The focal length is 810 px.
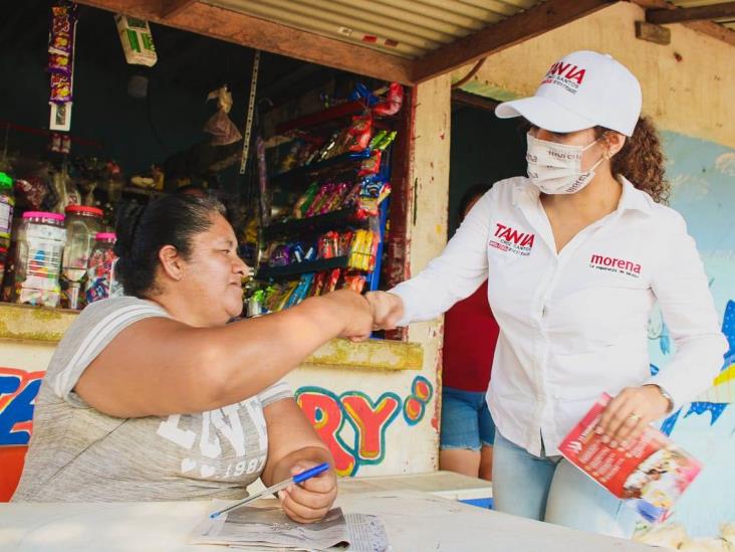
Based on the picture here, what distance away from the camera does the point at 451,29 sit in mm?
3609

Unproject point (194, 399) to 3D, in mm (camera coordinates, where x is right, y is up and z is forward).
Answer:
(-311, -222, 1457)

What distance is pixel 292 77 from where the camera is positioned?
200 inches

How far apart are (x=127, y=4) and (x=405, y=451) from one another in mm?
2366

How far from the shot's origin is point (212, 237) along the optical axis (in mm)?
2010

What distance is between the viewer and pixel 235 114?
23.4 ft

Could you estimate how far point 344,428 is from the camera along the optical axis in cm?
376

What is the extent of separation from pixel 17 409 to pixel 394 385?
68.1 inches

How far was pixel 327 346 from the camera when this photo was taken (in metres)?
3.61

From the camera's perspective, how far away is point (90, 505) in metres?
1.42

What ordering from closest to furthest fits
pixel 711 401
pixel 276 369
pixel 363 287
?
pixel 276 369
pixel 363 287
pixel 711 401

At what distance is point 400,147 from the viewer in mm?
4109

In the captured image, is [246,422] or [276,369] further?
[246,422]

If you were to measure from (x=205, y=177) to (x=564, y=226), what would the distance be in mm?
3993

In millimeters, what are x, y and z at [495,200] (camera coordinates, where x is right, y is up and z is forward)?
(364, 214, 2309)

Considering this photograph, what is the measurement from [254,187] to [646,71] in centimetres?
261

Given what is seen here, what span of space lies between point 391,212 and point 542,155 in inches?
78.9

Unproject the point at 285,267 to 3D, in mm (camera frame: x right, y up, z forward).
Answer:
(-429, 42, 4254)

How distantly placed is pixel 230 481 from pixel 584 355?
0.92 m

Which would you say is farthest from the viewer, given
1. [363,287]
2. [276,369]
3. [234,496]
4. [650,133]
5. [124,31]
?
[363,287]

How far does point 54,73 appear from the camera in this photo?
11.0ft

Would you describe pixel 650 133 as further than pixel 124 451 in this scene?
Yes

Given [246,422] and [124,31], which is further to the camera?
[124,31]
